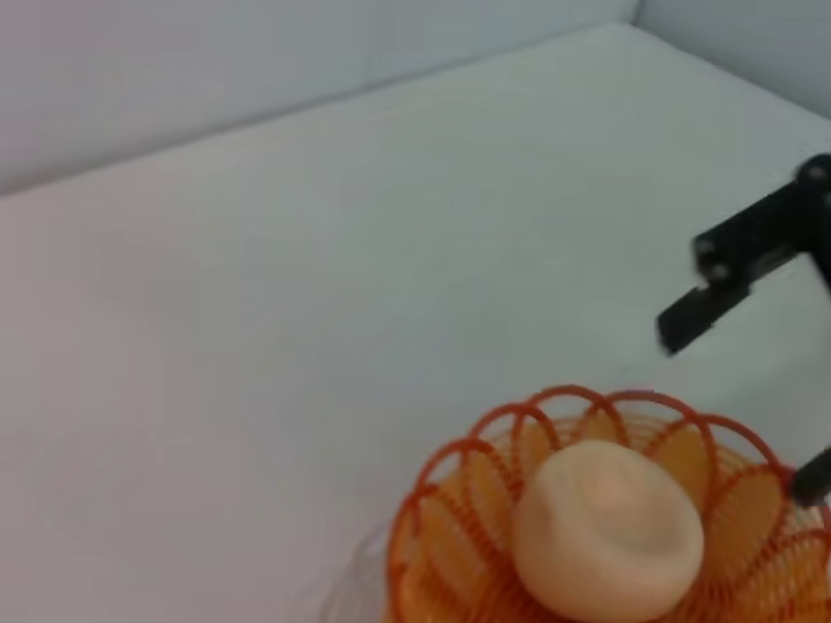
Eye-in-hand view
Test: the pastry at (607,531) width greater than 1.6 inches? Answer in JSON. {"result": true}
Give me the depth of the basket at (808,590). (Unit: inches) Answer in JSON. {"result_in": 14.1}
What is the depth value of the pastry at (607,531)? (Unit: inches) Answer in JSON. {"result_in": 13.1}
